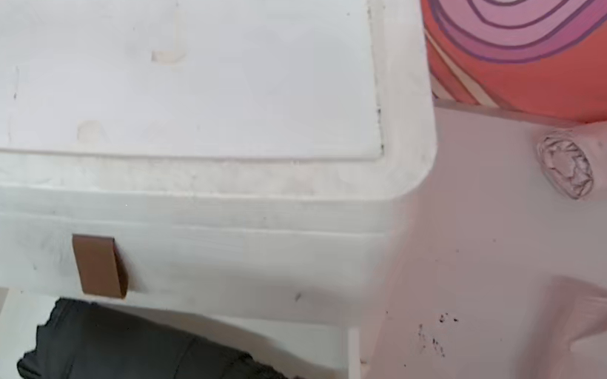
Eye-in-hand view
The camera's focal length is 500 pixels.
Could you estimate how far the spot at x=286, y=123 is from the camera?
Approx. 220 millimetres
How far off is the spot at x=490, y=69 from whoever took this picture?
Approx. 586 millimetres
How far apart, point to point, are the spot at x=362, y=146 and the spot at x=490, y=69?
Approx. 420 millimetres
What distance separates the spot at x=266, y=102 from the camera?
Approx. 228 millimetres
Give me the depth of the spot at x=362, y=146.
Approx. 213 millimetres
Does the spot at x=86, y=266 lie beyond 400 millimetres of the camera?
No
